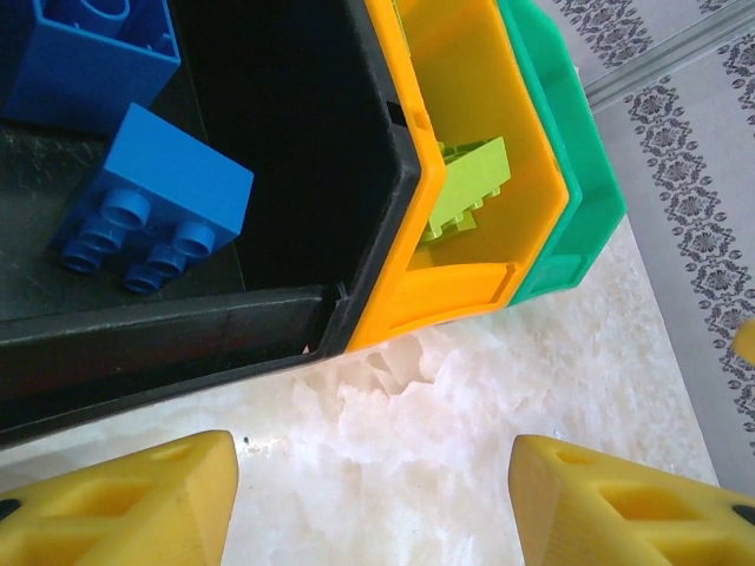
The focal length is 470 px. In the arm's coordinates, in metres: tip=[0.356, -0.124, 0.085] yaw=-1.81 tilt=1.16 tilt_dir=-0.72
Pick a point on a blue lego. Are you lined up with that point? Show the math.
Blue lego: pixel (163, 203)
Where the gripper would land if lowered vertically: (199, 480)
Offset right in the picture ≈ -0.044 m
Offset up in the picture ≈ 0.051 m
Picture right, in the arm's axes = (cos(yaw), sin(yaw)) = (cos(-1.81), sin(-1.81)) = (-0.237, -0.972)
Picture up, in the arm's axes = (-sin(yaw), cos(yaw)) = (0.972, -0.237)
Move = offset right × picture right + offset up × picture up = -0.044 × (-0.237, -0.972) + 0.051 × (0.972, -0.237) = (0.060, 0.031) m
Target = tip + move = (0.356, -0.124) + (0.060, 0.031) = (0.416, -0.093) m
Distance to move = √(0.060² + 0.031²) = 0.068 m
Lined up (within 0.02 m)? 0.068 ≥ 0.02, so no
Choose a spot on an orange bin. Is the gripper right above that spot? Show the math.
Orange bin: pixel (460, 85)
Where the gripper would land if lowered vertically: (199, 480)
Offset right in the picture ≈ 0.074 m
Offset up in the picture ≈ 0.188 m
Picture right, in the arm's axes = (cos(yaw), sin(yaw)) = (cos(-1.81), sin(-1.81)) = (-0.237, -0.972)
Picture up, in the arm's axes = (-sin(yaw), cos(yaw)) = (0.972, -0.237)
Move = offset right × picture right + offset up × picture up = 0.074 × (-0.237, -0.972) + 0.188 × (0.972, -0.237) = (0.165, -0.116) m
Target = tip + move = (0.356, -0.124) + (0.165, -0.116) = (0.521, -0.240) m
Distance to move = √(0.165² + (-0.116)²) = 0.202 m
Lined up (within 0.02 m)? 0.202 ≥ 0.02, so no
